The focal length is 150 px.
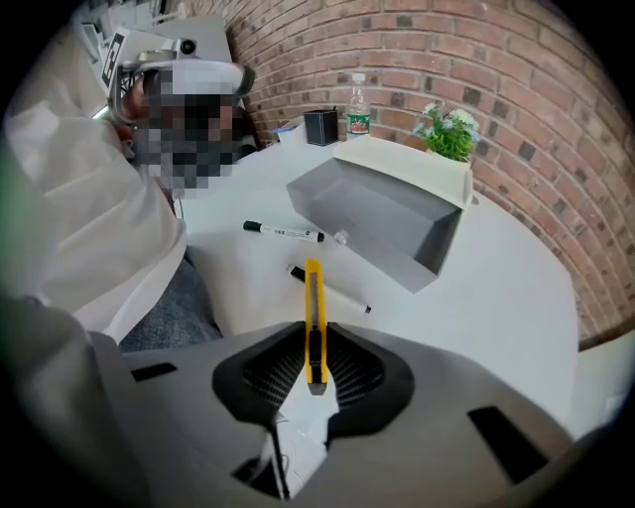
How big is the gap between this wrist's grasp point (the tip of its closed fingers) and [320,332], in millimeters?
11

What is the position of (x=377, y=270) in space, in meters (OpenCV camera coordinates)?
(0.069, 0.018, 0.166)

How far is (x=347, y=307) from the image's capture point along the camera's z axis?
0.148m

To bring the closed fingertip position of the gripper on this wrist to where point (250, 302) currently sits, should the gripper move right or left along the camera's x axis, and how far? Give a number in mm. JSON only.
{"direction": "left", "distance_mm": 72}

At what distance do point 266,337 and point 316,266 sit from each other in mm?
70

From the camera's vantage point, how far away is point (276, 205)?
9.83 inches

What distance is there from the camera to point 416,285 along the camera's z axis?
138 mm

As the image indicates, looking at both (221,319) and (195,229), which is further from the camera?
(195,229)

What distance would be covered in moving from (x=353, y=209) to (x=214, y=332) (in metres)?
0.248

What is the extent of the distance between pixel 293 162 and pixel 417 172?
296 mm

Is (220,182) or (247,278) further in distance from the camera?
(220,182)

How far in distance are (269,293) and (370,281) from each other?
0.381 ft

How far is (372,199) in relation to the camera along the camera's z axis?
223 millimetres

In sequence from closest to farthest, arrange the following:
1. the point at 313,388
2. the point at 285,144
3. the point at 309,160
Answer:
the point at 313,388 → the point at 309,160 → the point at 285,144

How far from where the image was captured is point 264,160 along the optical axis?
0.379 metres

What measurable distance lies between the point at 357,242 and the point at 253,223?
0.536ft

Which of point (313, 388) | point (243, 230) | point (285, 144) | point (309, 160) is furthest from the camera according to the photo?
point (285, 144)

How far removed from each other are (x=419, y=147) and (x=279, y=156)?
1.318ft

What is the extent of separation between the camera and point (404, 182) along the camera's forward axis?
18.4 centimetres

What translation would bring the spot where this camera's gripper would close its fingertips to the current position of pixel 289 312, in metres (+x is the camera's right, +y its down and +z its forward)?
(-0.024, 0.009, 0.046)

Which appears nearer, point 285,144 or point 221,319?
point 221,319

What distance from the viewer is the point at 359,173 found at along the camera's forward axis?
22.9cm

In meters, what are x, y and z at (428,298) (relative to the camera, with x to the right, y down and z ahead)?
(0.121, 0.048, 0.140)

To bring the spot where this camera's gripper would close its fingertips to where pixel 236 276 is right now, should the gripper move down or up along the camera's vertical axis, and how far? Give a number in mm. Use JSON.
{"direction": "up", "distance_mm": 24}

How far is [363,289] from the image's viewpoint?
0.513 feet

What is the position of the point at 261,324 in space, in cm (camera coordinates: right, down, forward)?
(-6.2, 7.7, 14.9)

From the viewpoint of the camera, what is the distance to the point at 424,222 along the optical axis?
0.637ft
